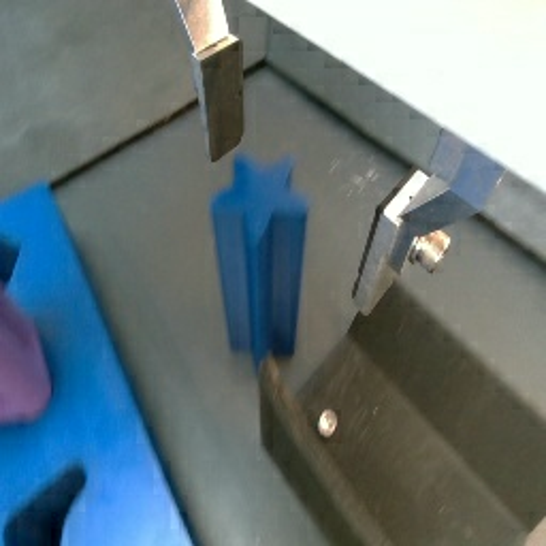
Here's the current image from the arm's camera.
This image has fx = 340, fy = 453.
Checking the spot at pixel 468,414 against the spot at pixel 124,143, the one with less depth is the spot at pixel 468,414.
Checking the spot at pixel 397,301 against the spot at pixel 286,444, the one with less depth is the spot at pixel 286,444.
Checking the spot at pixel 363,316 against the spot at pixel 47,41, the one with less depth is the spot at pixel 363,316.
The z-distance from the camera to the spot at pixel 257,436 is 197 millimeters.
Going straight from the spot at pixel 397,301 to the spot at pixel 286,444 covers 98 millimeters.
Going straight from the spot at pixel 257,436 to the spot at pixel 47,41 covers 303 millimeters.
The Euclidean distance from the spot at pixel 468,414 to the spot at pixel 124,143 measures 327 millimeters.
